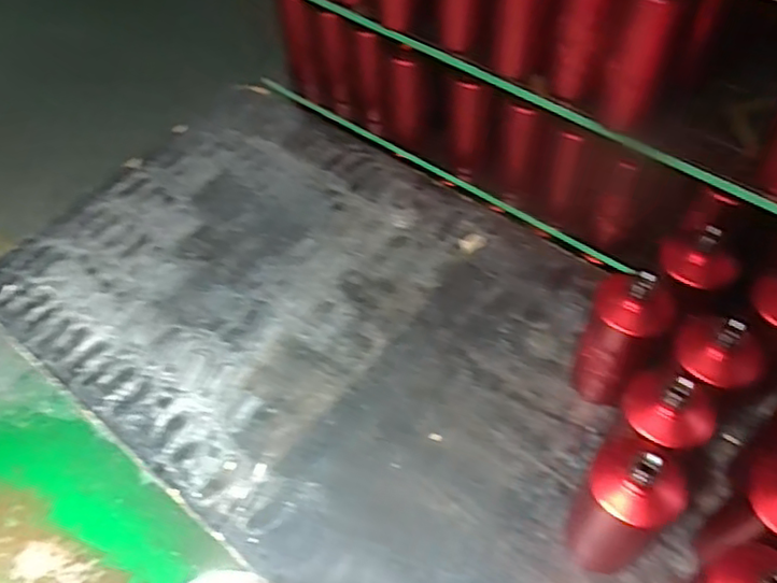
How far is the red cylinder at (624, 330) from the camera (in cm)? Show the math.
Opposite edges: (647, 272), (605, 404)
Real size ≈ 16.4 cm
Size in the image = √((647 - 605)² + (404 - 272)²) = 139 px
Focal length ≈ 670 px
Distance = focal length × real size / size in the image = 670 × 16.4 / 139 = 79.1 cm
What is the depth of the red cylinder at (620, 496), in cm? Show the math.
Opposite edges: (658, 447), (596, 572)
Real size ≈ 14.0 cm
Size in the image = √((658 - 596)² + (572 - 447)²) = 140 px
Distance = focal length × real size / size in the image = 670 × 14.0 / 140 = 67.0 cm
